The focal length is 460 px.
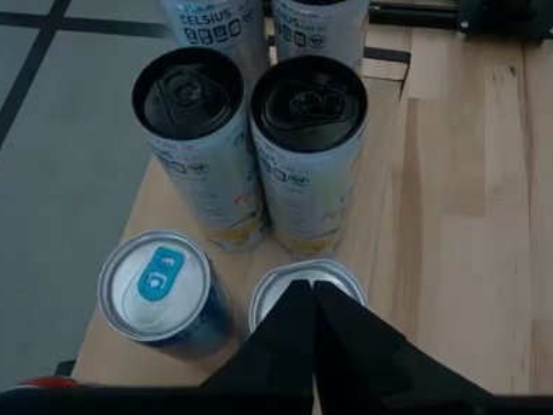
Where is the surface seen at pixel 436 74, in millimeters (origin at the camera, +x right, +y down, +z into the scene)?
(204, -168, 590)

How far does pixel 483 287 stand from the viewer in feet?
1.546

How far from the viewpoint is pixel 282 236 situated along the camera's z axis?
1.054 ft

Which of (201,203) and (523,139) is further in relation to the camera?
(523,139)

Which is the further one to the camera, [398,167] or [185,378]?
[398,167]

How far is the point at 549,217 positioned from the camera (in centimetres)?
49.8

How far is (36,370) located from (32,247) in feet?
1.257

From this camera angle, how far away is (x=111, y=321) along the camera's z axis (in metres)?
0.201

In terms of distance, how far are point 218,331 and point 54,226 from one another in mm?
1417

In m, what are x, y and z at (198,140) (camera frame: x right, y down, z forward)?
(-0.036, -0.031, 0.214)

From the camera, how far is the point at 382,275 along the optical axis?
0.485m

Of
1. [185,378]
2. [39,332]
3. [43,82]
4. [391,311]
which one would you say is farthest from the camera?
[43,82]

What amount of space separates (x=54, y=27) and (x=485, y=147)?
184.1cm

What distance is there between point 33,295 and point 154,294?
4.546 ft

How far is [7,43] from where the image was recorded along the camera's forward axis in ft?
6.040

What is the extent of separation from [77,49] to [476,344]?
71.30 inches

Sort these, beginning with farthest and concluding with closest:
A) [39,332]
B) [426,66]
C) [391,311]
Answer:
[39,332] → [426,66] → [391,311]

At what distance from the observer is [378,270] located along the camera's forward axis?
0.488 m

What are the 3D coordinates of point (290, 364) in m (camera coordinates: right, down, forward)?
(0.002, 0.022, 0.065)

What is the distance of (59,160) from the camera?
1.583m

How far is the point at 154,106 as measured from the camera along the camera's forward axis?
0.225m

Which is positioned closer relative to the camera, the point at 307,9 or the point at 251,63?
the point at 307,9

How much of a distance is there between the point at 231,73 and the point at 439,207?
1.170 feet
